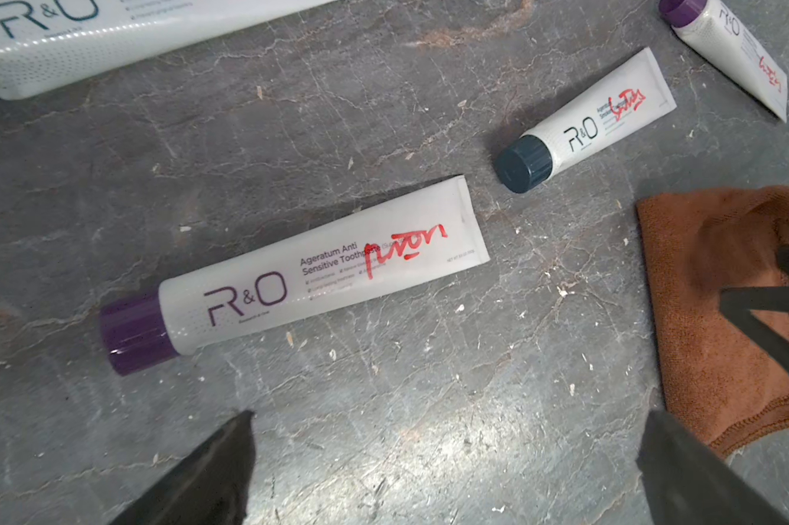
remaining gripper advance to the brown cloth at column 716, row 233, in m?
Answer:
About 0.175 meters, forward only.
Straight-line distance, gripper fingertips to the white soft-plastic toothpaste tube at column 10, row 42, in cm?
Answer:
That's about 19.8 centimeters.
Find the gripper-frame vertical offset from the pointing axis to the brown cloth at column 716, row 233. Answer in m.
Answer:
Move 0.041 meters down.
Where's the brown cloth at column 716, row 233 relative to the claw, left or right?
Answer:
I'd say right.
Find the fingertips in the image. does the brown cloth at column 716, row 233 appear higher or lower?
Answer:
In the image, the brown cloth at column 716, row 233 appears higher than the fingertips.
